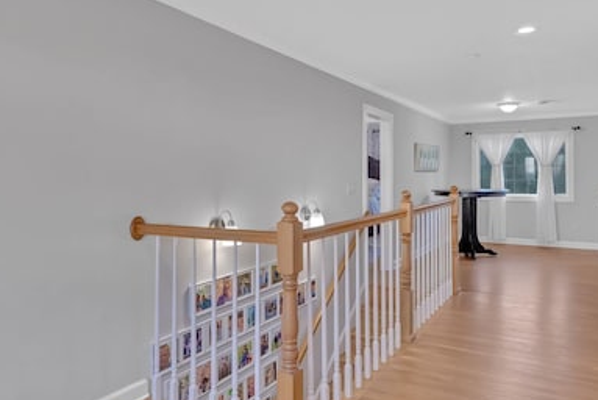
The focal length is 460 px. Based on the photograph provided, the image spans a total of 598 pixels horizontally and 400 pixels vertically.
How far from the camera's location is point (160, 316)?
2.73 metres

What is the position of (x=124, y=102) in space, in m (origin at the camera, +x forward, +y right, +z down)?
(2.47, -0.91, -0.52)

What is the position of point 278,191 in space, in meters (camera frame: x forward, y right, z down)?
(3.73, -0.15, -0.08)

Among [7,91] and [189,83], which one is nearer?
[7,91]

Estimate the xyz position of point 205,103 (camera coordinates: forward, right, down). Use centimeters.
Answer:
(299, -60, -63)

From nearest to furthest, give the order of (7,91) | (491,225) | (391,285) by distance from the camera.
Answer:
(7,91)
(391,285)
(491,225)

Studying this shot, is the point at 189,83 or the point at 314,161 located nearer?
the point at 189,83

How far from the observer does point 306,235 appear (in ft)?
6.76

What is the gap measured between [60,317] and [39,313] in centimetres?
10

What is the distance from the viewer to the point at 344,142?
186 inches

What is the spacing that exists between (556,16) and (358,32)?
4.40 ft

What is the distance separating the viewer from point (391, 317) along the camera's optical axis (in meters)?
3.09

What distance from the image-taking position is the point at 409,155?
21.3ft

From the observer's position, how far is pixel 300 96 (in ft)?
13.2

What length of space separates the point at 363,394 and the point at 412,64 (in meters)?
2.97

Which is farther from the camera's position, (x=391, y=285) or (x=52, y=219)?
(x=391, y=285)

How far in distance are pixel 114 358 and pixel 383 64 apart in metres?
3.25

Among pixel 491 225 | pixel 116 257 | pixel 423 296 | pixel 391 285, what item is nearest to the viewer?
pixel 116 257

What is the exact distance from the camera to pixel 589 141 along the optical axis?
7168 millimetres

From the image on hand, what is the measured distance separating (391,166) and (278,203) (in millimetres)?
2592

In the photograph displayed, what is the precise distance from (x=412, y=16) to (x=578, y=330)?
2.65 meters

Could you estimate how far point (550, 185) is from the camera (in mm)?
7460

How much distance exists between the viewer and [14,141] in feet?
6.70
